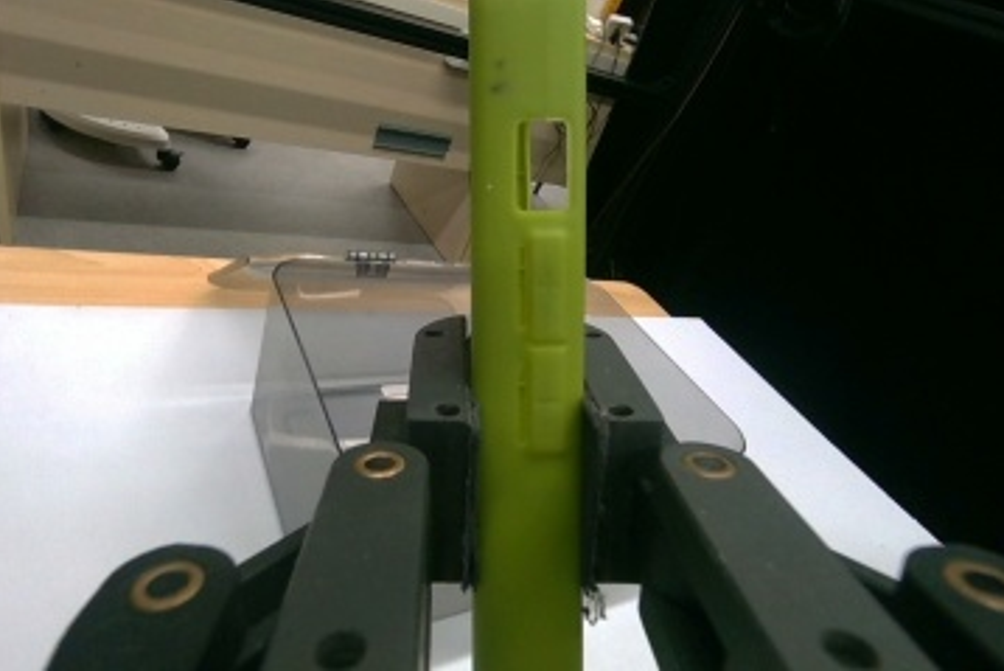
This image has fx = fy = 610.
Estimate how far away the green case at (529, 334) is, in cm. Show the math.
Actual size ≈ 1.5 cm
Edge pixels: (475, 334), (581, 334)
Size in the image = 581 - 475 = 106 px
Distance = focal length × actual size / size in the image = 610 × 1.5 / 106 = 8.6 cm
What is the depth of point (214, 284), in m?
0.457
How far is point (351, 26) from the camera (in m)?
1.024
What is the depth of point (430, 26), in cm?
108.5
